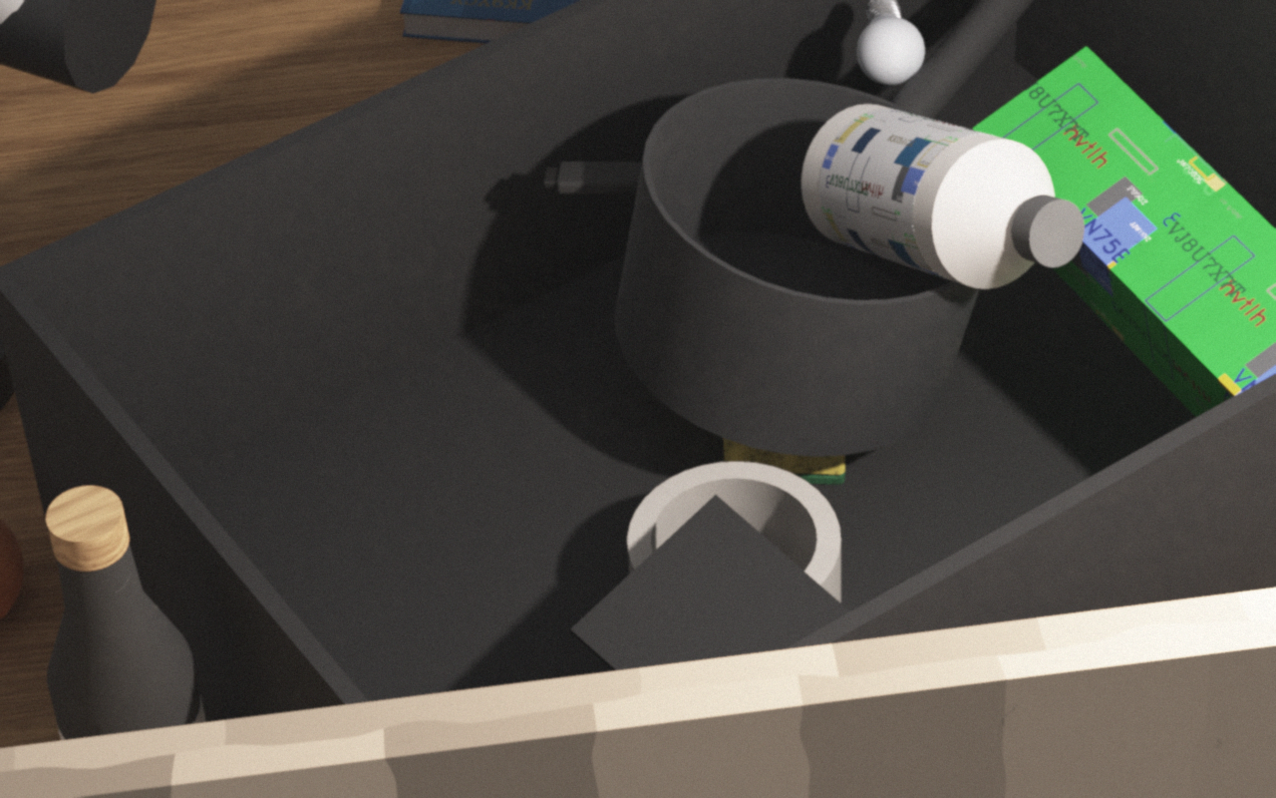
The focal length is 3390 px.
Operator: I want the one farther from the camera, the pot seen at x=760, y=224 or the bottle seen at x=112, y=630. Return JSON.
Robot: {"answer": "pot"}
Operator: What is the Euclidean distance between the pot seen at x=760, y=224 and the box seen at x=1152, y=232, in m? Return JSON.
Robot: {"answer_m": 0.24}
Operator: What's the camera's distance to the box seen at x=1152, y=232, in m? Return JSON.
Robot: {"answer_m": 1.53}
Operator: If I'm looking through this camera, how far away is the spot at pixel x=23, y=223, in m? Return JSON.
Robot: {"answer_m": 1.80}
Operator: Estimate the true distance between the spot at pixel x=63, y=454 and the spot at pixel x=23, y=223. (in m) Return JSON.
Robot: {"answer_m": 0.29}
Operator: What depth would a depth sensor at the camera report for the spot at pixel x=149, y=770, in m? Return JSON.
Robot: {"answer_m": 0.90}
Operator: How far from the camera would you say the spot at pixel x=824, y=59 is, in m? Return JSON.
Robot: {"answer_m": 1.76}
Operator: What distance is there between the spot at pixel x=149, y=770 and the spot at pixel x=186, y=346, in m? Return JSON.
Robot: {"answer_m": 0.73}
